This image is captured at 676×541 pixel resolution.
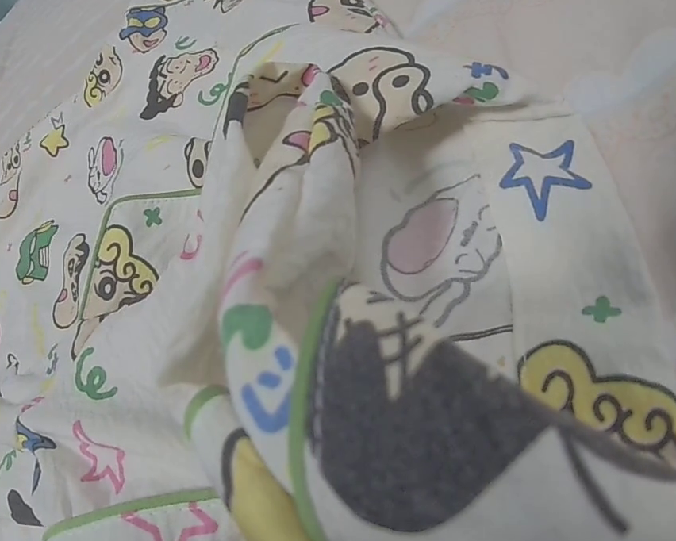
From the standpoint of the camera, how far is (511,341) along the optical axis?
0.10m

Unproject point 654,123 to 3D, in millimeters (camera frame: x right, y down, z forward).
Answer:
(95, -43, 99)

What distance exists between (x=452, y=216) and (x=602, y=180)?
0.150ft

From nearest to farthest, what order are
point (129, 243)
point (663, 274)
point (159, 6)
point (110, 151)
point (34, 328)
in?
point (663, 274) → point (129, 243) → point (34, 328) → point (110, 151) → point (159, 6)

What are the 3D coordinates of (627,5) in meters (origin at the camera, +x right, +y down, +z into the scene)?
(0.104, -0.094, 0.110)

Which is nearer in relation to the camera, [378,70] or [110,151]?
[378,70]

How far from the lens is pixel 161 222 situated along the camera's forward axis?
0.17 meters

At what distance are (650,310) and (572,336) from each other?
0.90 inches

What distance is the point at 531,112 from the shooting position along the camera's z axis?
118 mm

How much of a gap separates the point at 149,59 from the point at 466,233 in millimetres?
256

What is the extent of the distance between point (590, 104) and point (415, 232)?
71mm

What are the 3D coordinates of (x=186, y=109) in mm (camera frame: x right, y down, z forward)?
(-82, -86, 206)

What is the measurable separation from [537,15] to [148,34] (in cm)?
25.6

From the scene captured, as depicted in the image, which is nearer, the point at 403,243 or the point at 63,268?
the point at 403,243

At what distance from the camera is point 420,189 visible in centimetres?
12.3

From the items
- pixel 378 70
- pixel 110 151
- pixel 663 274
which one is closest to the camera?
pixel 663 274

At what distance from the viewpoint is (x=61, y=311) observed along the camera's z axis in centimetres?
19.6

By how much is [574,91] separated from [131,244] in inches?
6.98

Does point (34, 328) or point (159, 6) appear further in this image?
point (159, 6)

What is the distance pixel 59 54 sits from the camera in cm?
38.0

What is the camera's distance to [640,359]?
0.288 ft

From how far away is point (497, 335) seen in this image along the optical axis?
102mm

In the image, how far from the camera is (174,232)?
6.46 inches
